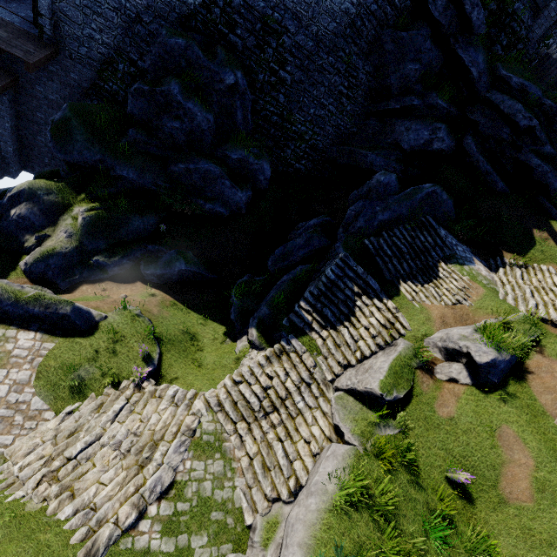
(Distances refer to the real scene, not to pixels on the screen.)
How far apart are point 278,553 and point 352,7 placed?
71.4ft

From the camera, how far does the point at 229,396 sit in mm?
9078

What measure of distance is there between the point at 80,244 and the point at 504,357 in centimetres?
1709

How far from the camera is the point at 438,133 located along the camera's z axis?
15023mm

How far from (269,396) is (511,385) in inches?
318

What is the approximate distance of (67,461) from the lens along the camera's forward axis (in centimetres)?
723

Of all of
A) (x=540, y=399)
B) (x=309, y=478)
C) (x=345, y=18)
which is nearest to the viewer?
(x=309, y=478)

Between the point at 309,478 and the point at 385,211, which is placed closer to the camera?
the point at 309,478

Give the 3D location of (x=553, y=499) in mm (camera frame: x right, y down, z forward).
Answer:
(7244, 5821, 7348)

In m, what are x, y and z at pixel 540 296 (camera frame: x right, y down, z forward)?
(11.70, 0.80, 12.41)

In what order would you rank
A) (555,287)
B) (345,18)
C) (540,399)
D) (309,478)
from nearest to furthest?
(309,478)
(540,399)
(555,287)
(345,18)

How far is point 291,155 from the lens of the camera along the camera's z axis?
18.2 m

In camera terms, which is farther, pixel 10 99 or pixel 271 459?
pixel 10 99

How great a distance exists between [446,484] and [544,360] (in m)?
5.56

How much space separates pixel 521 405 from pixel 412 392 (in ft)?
10.9

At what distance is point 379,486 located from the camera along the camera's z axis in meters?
6.93

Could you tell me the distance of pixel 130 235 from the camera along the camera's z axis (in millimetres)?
13891

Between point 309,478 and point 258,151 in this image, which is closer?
point 309,478

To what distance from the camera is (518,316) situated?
34.0ft

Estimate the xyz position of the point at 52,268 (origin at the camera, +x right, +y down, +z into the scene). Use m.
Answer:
(-10.06, -0.45, 12.41)

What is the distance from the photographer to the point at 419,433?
28.1ft

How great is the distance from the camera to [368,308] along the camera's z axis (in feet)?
37.1

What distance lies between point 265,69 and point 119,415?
1728 cm
